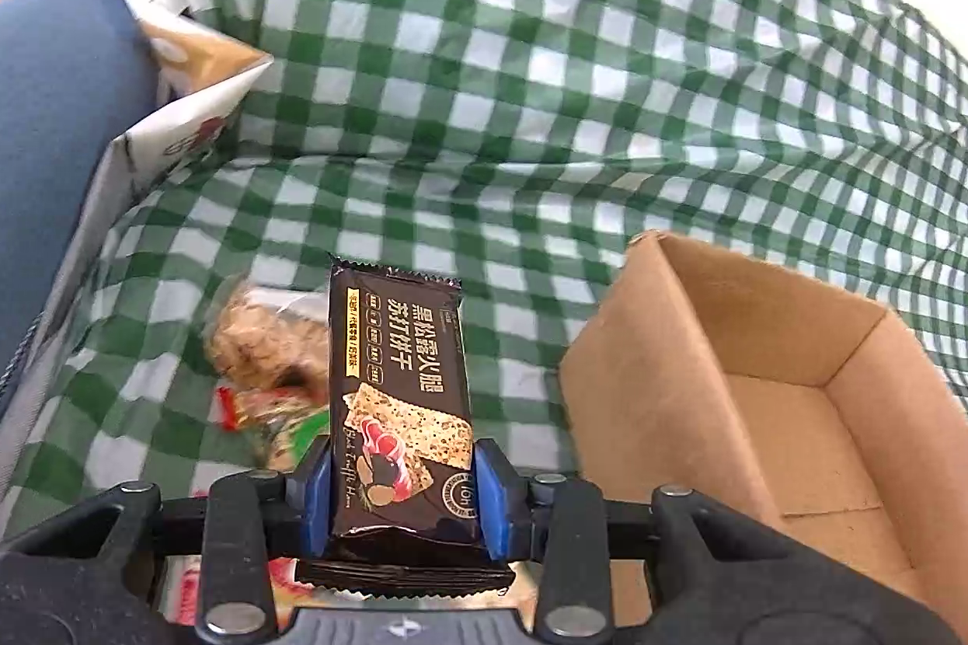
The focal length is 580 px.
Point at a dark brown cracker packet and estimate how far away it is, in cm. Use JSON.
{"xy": [405, 485], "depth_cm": 13.3}
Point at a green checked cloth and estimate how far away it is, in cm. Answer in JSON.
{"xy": [542, 43], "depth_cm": 46.8}
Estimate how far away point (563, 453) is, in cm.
35.6
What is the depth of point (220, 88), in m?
0.37
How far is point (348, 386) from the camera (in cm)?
14.8
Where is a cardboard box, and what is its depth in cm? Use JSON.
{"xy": [771, 390], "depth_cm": 40.8}
